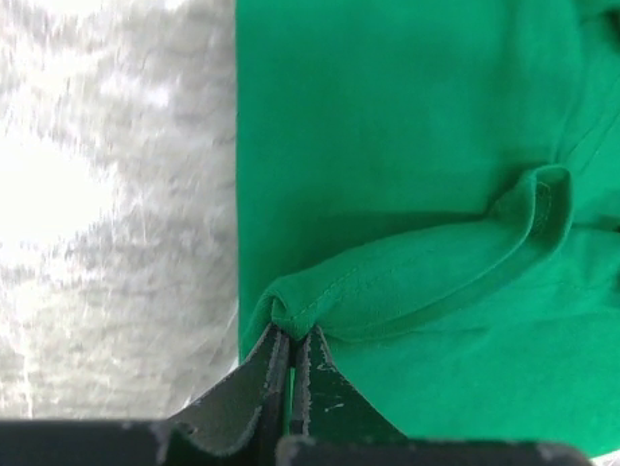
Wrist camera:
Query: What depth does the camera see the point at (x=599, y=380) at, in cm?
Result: The point at (x=599, y=380) sits about 25.0 cm away.
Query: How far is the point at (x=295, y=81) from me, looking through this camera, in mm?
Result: The camera is 174 mm from the point at (x=295, y=81).
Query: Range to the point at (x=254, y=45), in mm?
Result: I'd say 168 mm.
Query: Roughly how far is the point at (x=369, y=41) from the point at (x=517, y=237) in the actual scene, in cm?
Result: Roughly 8.5 cm in a straight line.
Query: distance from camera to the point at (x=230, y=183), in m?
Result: 0.185 m.
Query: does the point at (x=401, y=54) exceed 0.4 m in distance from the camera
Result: No.
